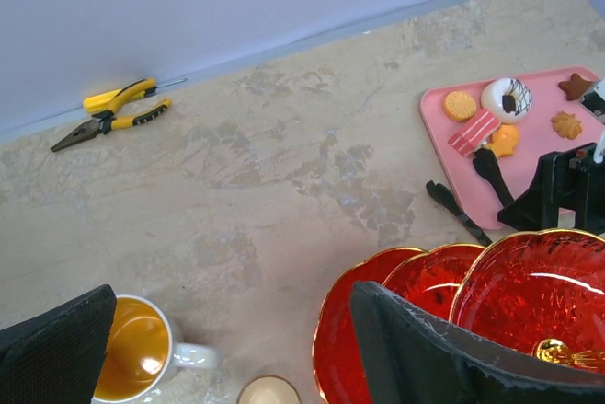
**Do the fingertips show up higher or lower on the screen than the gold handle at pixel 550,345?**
higher

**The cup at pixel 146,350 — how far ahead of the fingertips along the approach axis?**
10.6 cm

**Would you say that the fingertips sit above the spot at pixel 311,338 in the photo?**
yes

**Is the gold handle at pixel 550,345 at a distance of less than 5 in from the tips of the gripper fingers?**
no

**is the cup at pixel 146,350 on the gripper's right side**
no

